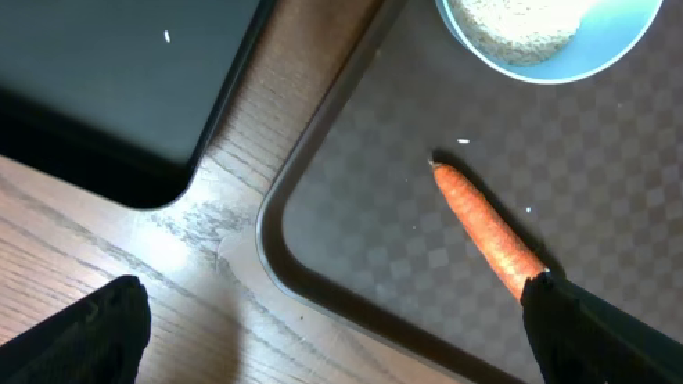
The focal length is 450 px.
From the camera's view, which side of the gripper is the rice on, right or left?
right

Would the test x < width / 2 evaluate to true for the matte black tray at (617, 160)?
no

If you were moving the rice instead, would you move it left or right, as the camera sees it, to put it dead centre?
left

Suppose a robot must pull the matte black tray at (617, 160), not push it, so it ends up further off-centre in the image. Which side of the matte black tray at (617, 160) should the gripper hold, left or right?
right

